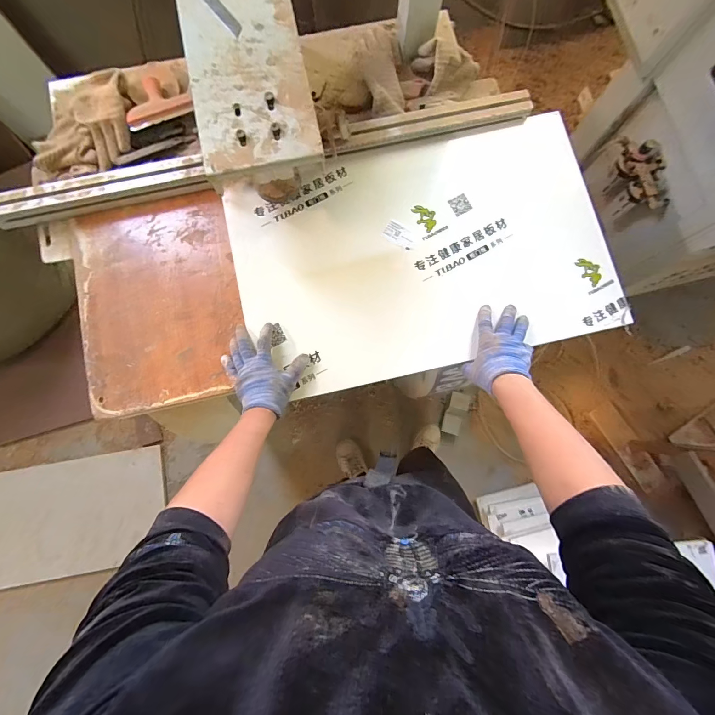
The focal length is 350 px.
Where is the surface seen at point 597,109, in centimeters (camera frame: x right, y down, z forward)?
(73.4, -75.8, 106.5)

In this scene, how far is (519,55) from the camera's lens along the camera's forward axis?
1.678 metres

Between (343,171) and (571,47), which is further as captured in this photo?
(571,47)

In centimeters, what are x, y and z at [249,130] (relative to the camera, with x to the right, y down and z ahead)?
(-14.9, -31.2, 48.0)

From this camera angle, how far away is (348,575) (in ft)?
0.764

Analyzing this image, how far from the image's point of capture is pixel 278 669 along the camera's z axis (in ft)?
0.589

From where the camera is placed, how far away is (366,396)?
1.450 meters

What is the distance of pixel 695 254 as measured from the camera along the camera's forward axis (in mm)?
908

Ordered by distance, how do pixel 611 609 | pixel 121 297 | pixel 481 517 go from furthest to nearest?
pixel 481 517
pixel 121 297
pixel 611 609

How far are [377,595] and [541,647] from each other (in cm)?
9.4

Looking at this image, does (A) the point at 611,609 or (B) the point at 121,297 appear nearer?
(A) the point at 611,609

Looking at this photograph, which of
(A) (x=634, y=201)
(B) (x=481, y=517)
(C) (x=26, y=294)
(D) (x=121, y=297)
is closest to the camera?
(D) (x=121, y=297)

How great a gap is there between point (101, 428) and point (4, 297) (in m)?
0.755

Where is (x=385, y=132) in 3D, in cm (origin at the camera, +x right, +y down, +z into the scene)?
(5.2, -42.1, 65.1)

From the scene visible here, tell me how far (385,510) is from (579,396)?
1358 mm

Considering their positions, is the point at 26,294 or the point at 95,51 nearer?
the point at 95,51

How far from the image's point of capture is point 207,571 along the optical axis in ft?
0.979

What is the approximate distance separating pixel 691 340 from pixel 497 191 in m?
1.330

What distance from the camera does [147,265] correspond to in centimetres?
66.2

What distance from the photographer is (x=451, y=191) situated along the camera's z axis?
0.649 metres

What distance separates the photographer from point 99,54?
1325 millimetres

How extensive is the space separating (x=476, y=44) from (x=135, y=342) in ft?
6.334

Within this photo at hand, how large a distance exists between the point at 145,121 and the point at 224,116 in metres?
0.318
